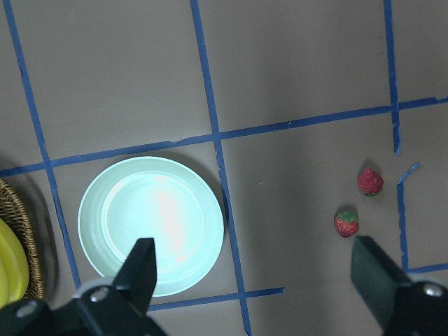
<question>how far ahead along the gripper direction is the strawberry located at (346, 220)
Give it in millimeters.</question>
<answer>267 mm.</answer>
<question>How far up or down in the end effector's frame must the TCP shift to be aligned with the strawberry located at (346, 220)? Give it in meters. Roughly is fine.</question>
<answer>0.09 m down.</answer>
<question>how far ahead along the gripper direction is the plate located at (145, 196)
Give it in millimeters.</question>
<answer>285 mm.</answer>
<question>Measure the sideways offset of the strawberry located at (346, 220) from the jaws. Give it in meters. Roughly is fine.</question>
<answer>0.14 m to the right.</answer>
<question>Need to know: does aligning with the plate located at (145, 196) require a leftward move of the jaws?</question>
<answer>Yes.</answer>
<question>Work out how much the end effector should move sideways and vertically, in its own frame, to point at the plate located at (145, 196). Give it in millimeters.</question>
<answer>135 mm to the left, 63 mm down.</answer>
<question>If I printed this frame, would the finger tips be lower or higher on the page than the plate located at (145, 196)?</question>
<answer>Lower.</answer>
